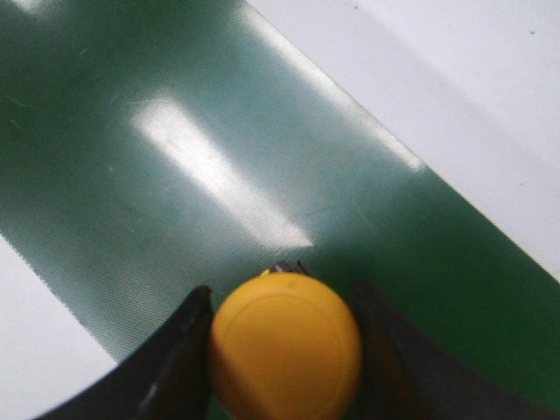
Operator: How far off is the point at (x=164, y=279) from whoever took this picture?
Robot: 7.0 in.
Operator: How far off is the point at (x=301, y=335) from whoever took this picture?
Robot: 3.7 in.
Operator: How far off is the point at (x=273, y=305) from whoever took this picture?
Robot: 3.8 in.
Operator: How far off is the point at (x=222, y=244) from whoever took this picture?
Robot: 7.1 in.
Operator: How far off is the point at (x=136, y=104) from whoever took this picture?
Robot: 7.5 in.
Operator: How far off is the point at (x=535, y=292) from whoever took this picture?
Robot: 6.8 in.
